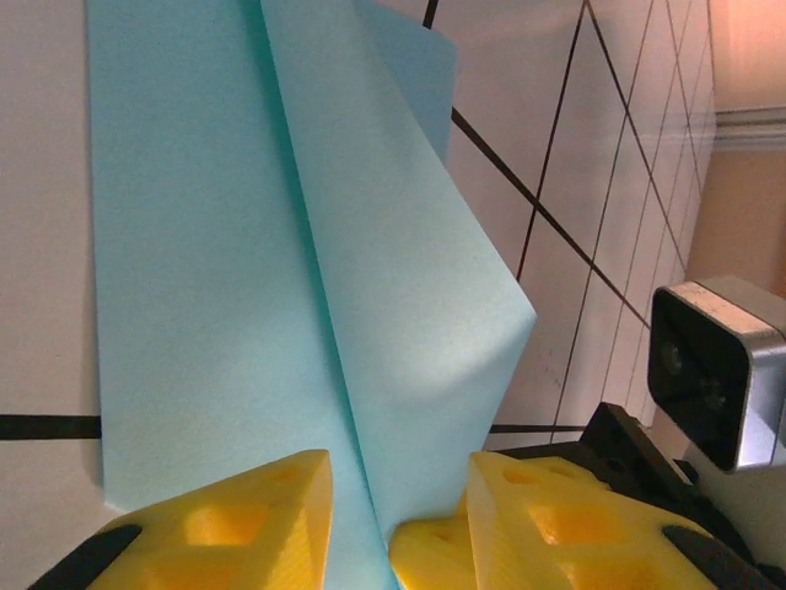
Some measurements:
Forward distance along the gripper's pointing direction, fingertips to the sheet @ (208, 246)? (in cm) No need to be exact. 2 cm
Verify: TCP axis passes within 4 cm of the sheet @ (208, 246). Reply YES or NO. NO
